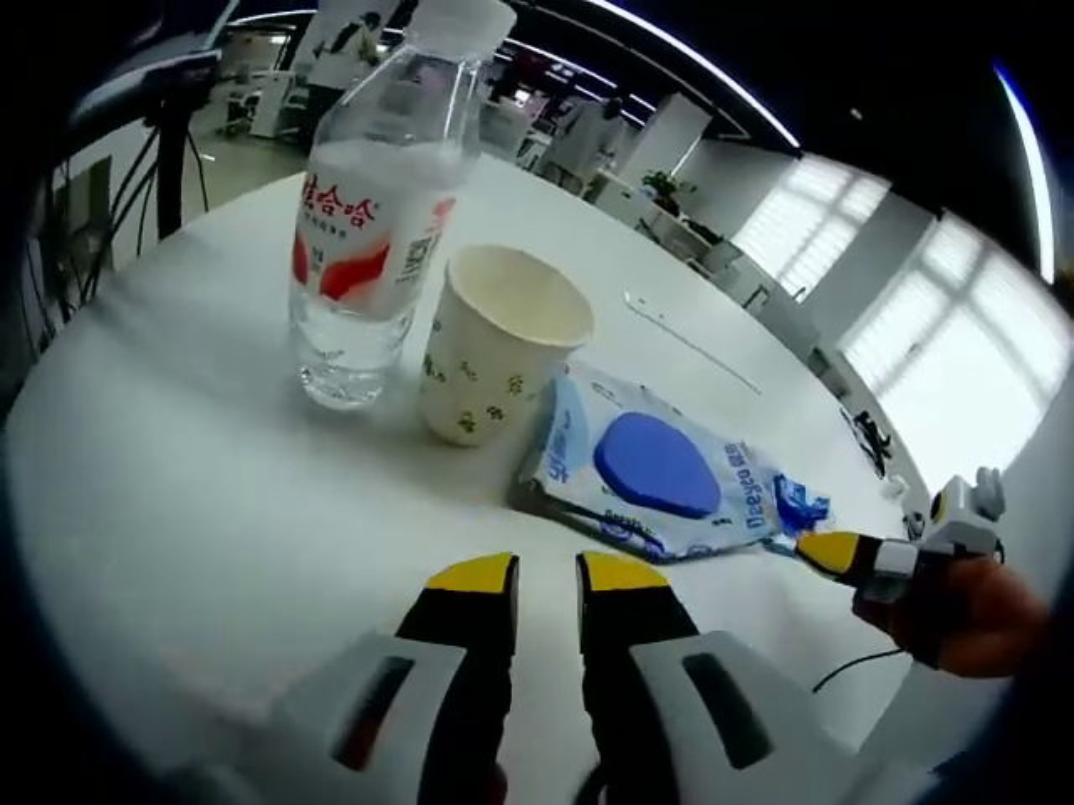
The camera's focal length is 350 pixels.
(1) I'm curious how long the paper cup located at [490, 294] is. Answer in centimeters. No need to be exact.
Solution: 10 centimetres.
(2) What does the paper cup located at [490, 294] measure across? Answer in centimeters. No need to be exact.
Solution: 5 centimetres.
